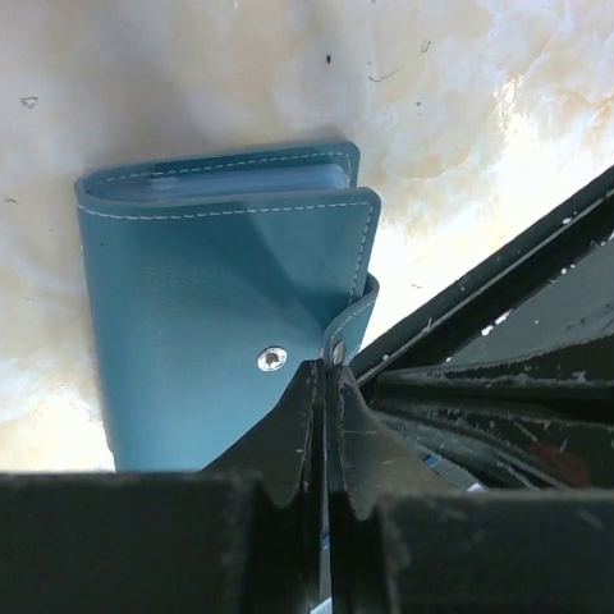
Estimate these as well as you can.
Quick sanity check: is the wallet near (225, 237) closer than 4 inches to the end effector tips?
yes
